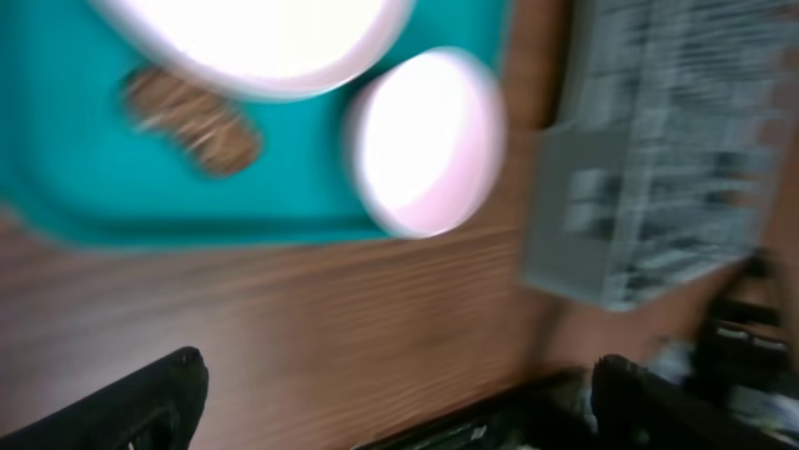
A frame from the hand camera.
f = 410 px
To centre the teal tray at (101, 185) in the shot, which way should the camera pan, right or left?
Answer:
left
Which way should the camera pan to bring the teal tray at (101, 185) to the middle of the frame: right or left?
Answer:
left
